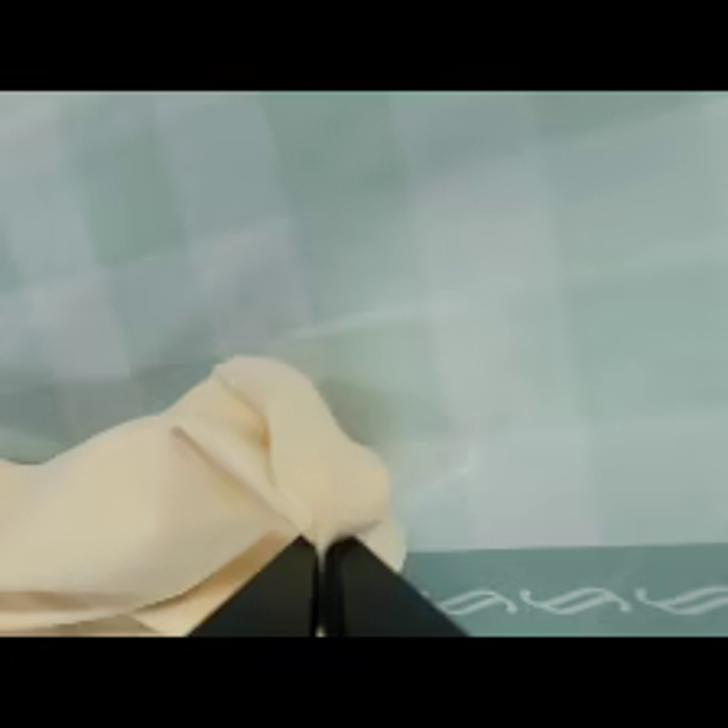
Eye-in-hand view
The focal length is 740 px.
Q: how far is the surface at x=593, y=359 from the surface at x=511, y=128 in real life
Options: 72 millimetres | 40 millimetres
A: 72 millimetres
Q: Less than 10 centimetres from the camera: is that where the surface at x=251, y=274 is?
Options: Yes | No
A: No
